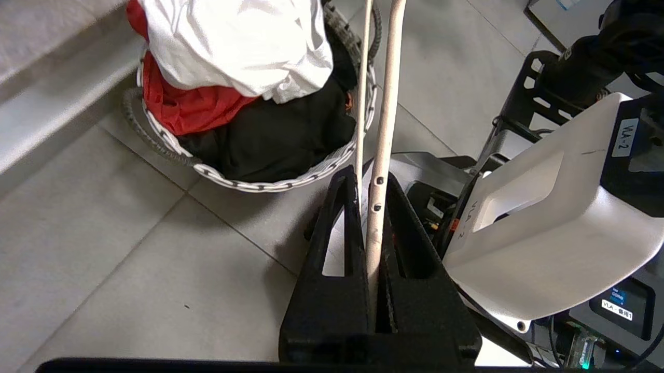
From the camera, how far is the surface at <55, 202>? Answer: Roughly 67.1cm.
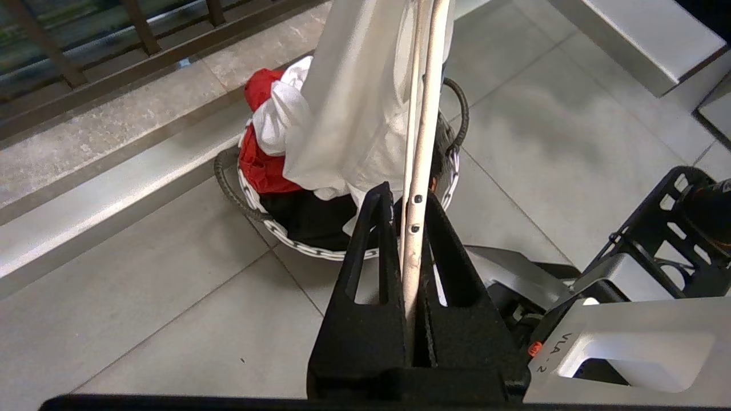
From the camera, how far is the surface at <133, 149>? Answer: Roughly 64.7cm.
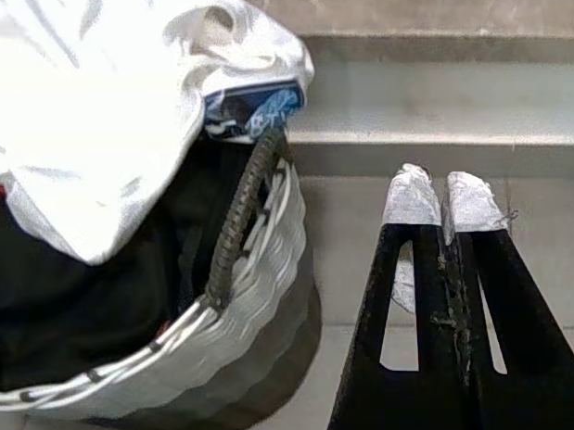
From the camera, how far is the surface at <6, 38>? Answer: Roughly 47.5cm.
